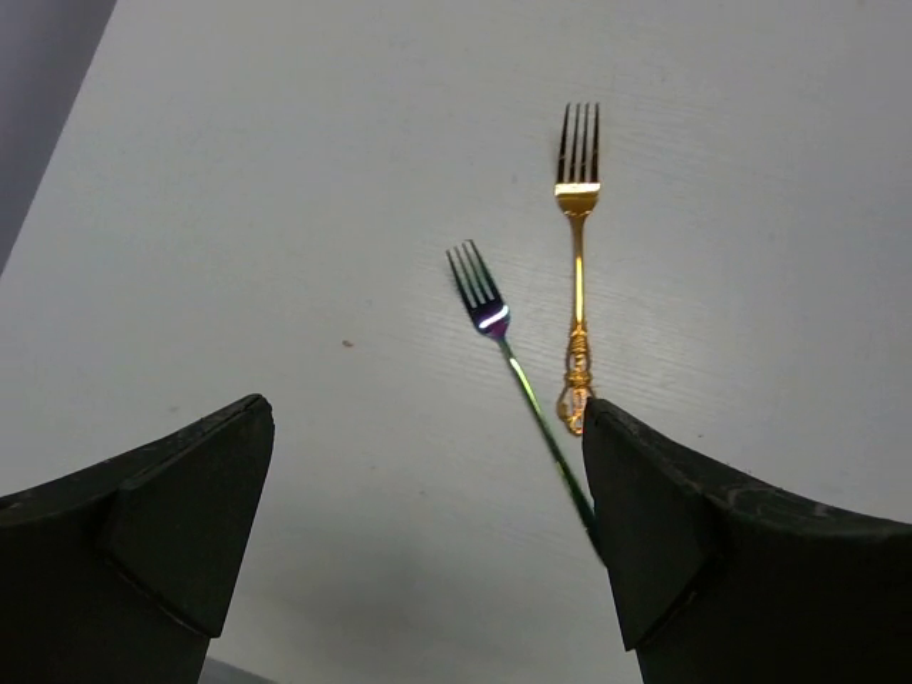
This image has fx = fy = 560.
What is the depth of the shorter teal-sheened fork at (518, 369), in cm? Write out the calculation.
Physical size: about 18.5 cm
Edges: (454, 247), (593, 513)
Apparent size = sqrt((593 - 454)^2 + (513 - 247)^2) = 300 px
Depth = focal length * physical size / apparent size = 560 * 18.5 / 300 = 34.5 cm
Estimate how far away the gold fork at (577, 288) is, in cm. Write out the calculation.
Physical size: about 21.5 cm
Edges: (577, 104), (577, 433)
Apparent size = 433 - 104 = 329 px
Depth = focal length * physical size / apparent size = 560 * 21.5 / 329 = 36.6 cm
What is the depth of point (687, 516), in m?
0.084
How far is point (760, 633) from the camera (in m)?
0.066
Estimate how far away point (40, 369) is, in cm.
37.2
